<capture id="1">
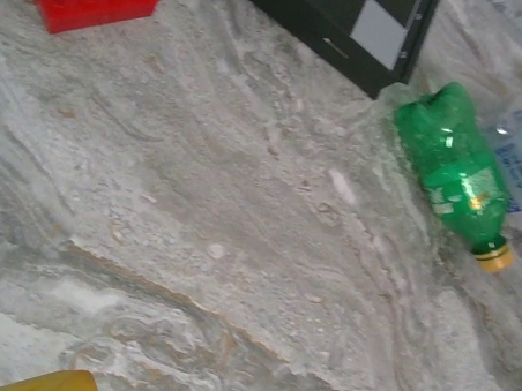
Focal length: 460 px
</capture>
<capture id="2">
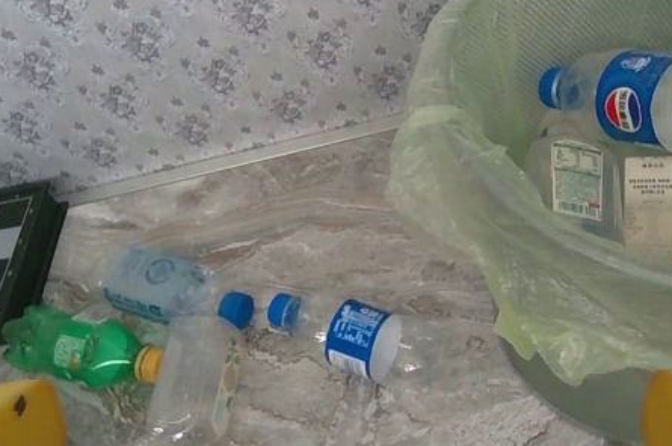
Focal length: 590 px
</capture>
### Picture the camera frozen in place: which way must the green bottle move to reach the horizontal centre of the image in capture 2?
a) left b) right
b

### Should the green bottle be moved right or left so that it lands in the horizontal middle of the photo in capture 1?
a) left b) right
a

